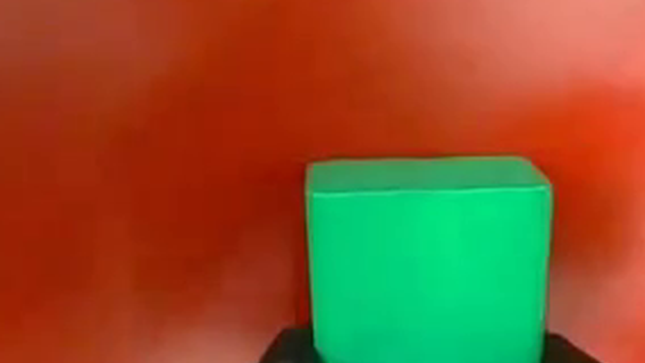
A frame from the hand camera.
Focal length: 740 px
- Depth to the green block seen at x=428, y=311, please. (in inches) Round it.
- It's roughly 4 inches from the lens.
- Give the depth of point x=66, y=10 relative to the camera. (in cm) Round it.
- Its depth is about 10 centimetres.
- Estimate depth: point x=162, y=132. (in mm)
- Estimated at 107 millimetres.
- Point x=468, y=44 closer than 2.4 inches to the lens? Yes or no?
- no
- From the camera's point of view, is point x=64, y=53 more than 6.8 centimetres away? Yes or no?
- yes
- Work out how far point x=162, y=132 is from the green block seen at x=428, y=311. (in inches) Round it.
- That's roughly 2 inches.
